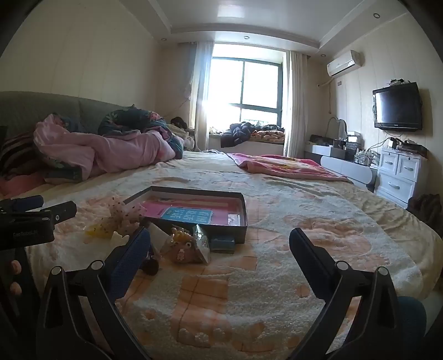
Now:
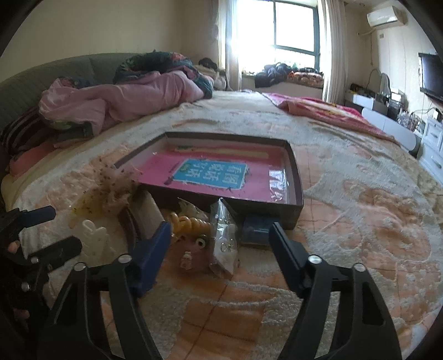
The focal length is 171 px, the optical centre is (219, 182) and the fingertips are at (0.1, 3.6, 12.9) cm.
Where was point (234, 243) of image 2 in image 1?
[207, 245]
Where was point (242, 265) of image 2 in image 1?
[212, 259]
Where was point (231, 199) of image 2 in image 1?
[203, 225]
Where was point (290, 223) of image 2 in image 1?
[241, 238]
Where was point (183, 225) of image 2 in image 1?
[178, 235]
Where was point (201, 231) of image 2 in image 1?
[189, 238]
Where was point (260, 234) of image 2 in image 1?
[222, 242]
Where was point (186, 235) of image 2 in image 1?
[179, 241]
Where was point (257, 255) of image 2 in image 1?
[220, 255]
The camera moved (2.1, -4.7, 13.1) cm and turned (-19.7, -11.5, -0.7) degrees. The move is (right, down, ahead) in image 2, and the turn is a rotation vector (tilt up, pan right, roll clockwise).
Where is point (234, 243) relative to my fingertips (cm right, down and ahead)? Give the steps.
Same point in image 1: (207, 245)
Lens distortion: small
Corrected for the turn = (207, 245) rotated by (19.7, 11.5, 0.7) degrees = (241, 184)
Shift in y = 184 − 243 = -59 px
Pixels from centre = 184 − 182 = 2 px
Depth = (focal length × move down − pixels from centre × move ahead) ÷ shift = (171 × (-4.7) − 2 × 13.1) ÷ (-59) = (-803.7 − 26.2) ÷ (-59) = -829.9 ÷ (-59) = 14.1 cm
Right of the camera ≈ 1.3 cm
Down from the camera ≈ 5.3 cm
Offset = (right, down, depth) − fingertips = (1.3, 5.3, 14.1) − (0.1, 3.6, 12.9) = (1.2, 1.7, 1.2) cm
Would closing now pinch that exact spot? no
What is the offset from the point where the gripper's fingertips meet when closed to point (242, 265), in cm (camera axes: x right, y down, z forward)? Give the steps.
Same point in image 1: (212, 259)
Lens distortion: small
Corrected for the turn = (212, 259) rotated by (19.7, 11.5, 0.7) degrees = (245, 196)
Shift in y = 196 − 265 = -69 px
Pixels from centre = 196 − 182 = 14 px
Depth = (focal length × move down − pixels from centre × move ahead) ÷ shift = (171 × (-4.7) − 14 × 13.1) ÷ (-69) = (-803.7 − 183.4) ÷ (-69) = -987.1 ÷ (-69) = 14.3 cm
Right of the camera ≈ 2.1 cm
Down from the camera ≈ 7.7 cm
Offset = (right, down, depth) − fingertips = (2.1, 7.7, 14.3) − (0.1, 3.6, 12.9) = (2.0, 4.1, 1.4) cm
Would closing now pinch that exact spot? no
